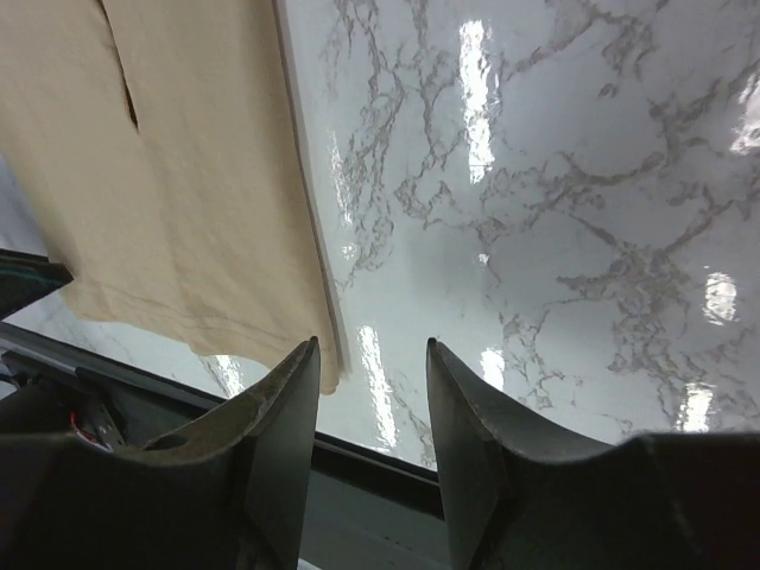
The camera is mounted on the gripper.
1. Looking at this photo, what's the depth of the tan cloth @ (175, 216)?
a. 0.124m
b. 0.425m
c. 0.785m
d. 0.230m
d. 0.230m
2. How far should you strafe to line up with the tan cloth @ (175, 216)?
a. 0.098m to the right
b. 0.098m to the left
b. 0.098m to the left
